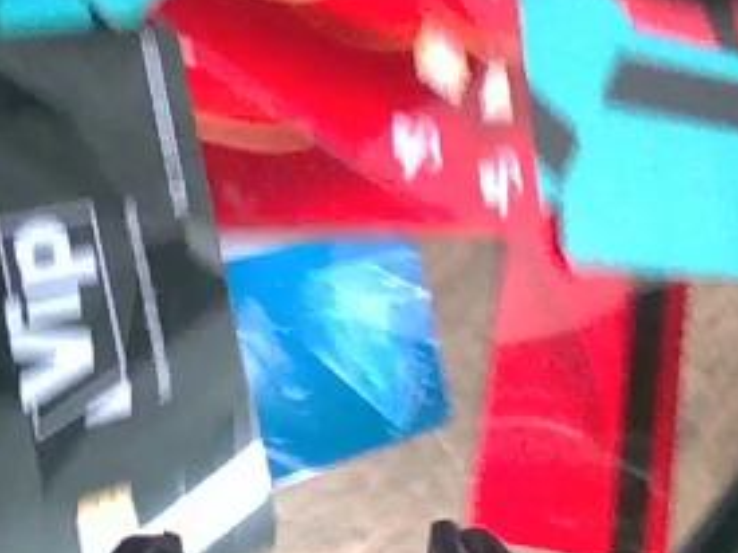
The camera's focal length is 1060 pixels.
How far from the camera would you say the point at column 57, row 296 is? 15.3 cm
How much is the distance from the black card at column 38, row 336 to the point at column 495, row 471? 9.0 cm
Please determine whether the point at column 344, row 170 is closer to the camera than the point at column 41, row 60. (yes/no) No
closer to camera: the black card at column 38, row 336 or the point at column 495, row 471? The black card at column 38, row 336
